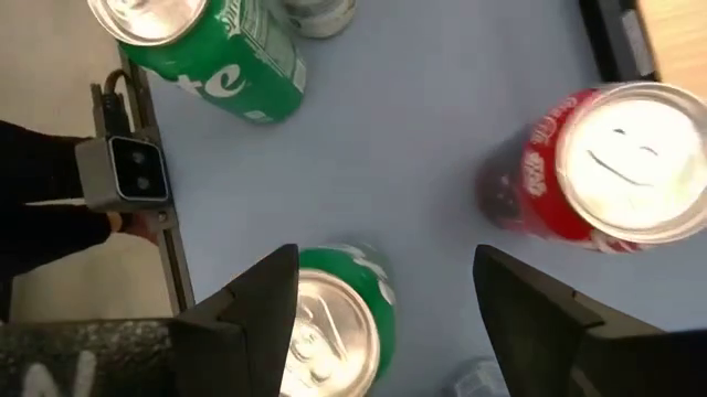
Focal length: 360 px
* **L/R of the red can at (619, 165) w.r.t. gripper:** Right
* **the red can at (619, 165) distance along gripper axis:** 1.5 centimetres
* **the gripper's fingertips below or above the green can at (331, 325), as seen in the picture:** Above
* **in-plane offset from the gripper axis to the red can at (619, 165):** 7.3 centimetres right, 2.6 centimetres up
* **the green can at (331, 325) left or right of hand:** Left
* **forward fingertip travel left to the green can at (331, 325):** 0.6 centimetres
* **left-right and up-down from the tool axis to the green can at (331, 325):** 2.0 centimetres left, 3.0 centimetres down
